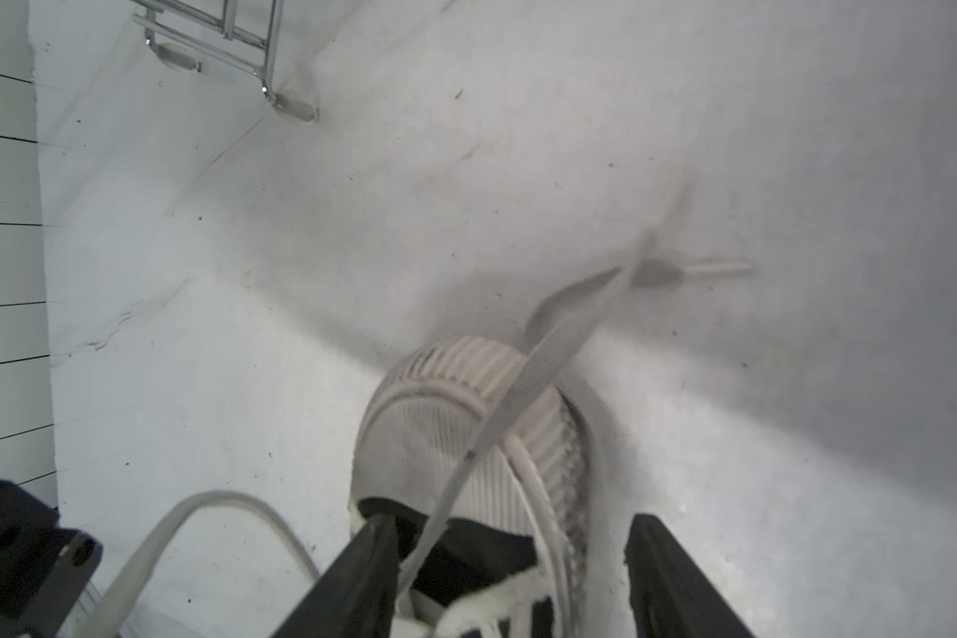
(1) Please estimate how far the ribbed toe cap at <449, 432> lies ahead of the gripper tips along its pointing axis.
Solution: Roughly 2.8 cm.
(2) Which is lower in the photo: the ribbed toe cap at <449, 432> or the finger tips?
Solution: The finger tips.
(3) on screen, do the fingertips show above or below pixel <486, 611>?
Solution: Above.
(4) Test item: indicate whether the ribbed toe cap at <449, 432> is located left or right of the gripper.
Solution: Left.
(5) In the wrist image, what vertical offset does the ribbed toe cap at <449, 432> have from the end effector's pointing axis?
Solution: Up 0.3 cm.
